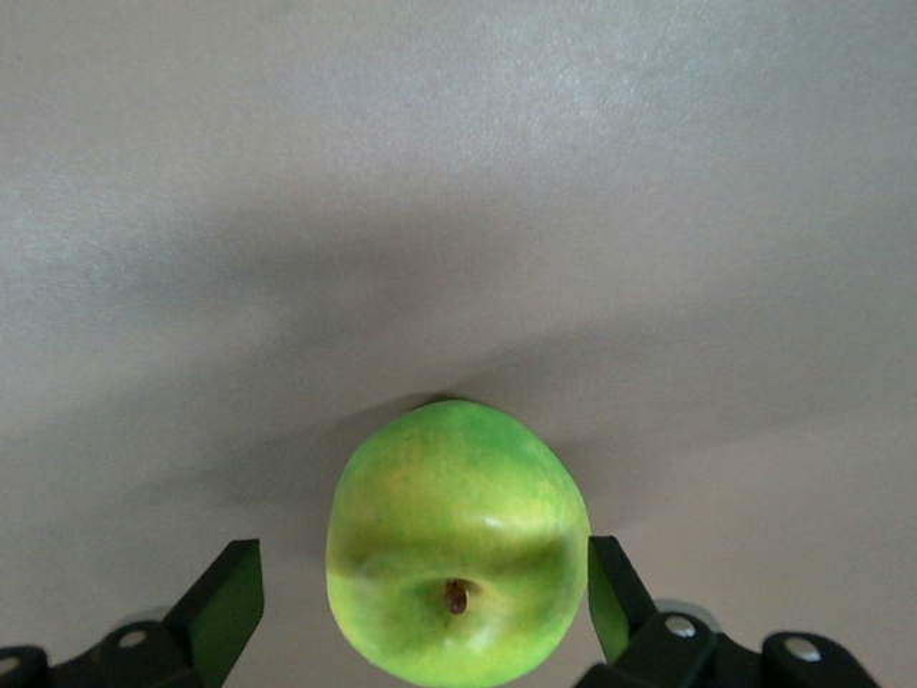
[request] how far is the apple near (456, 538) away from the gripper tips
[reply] roughly 2.7 cm
